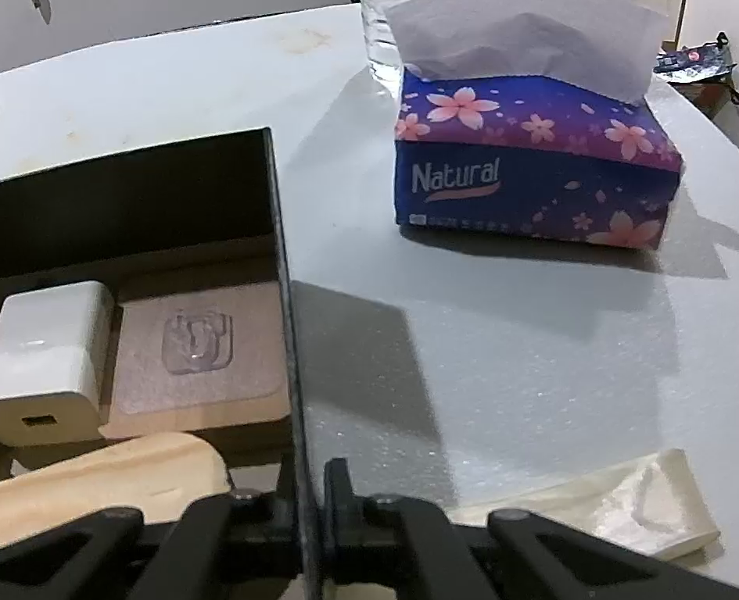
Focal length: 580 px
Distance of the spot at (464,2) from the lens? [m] approx. 0.203 m
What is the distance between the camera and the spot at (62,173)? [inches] approx. 6.9 in
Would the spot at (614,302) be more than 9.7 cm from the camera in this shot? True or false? true
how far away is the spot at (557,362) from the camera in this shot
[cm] approx. 19.6 cm
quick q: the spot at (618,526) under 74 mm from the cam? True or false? false
